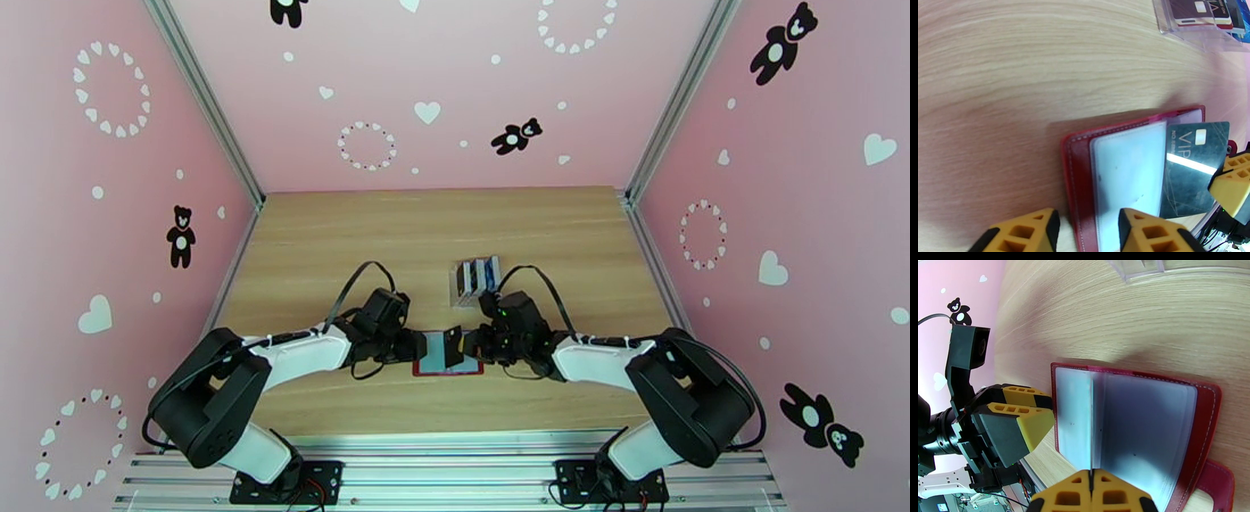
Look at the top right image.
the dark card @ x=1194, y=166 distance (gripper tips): 3.4 inches.
